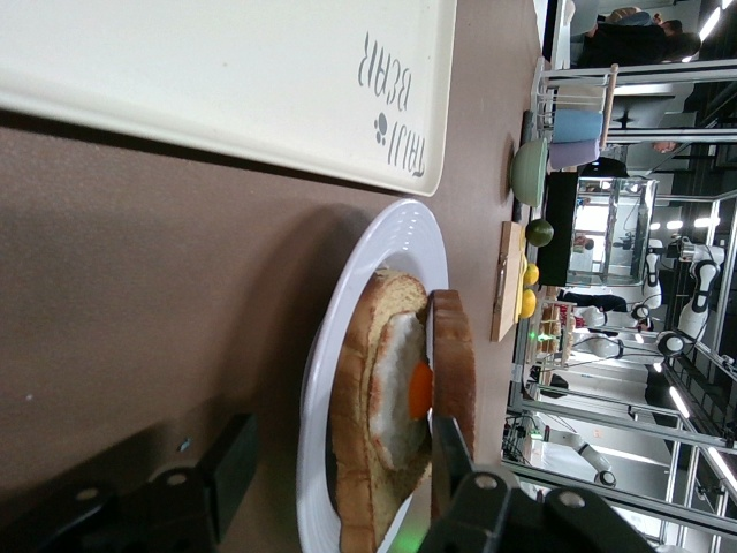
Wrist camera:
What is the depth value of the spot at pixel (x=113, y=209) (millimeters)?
Maybe 124 mm.
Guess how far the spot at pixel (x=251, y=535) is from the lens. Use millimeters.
Looks like 199 mm.
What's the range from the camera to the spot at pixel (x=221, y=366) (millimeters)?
Somewhere near 171 mm.
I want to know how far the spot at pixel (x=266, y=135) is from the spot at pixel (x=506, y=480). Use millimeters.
Roughly 148 mm.
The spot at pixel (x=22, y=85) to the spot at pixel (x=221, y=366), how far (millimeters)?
Somewhere around 108 mm.
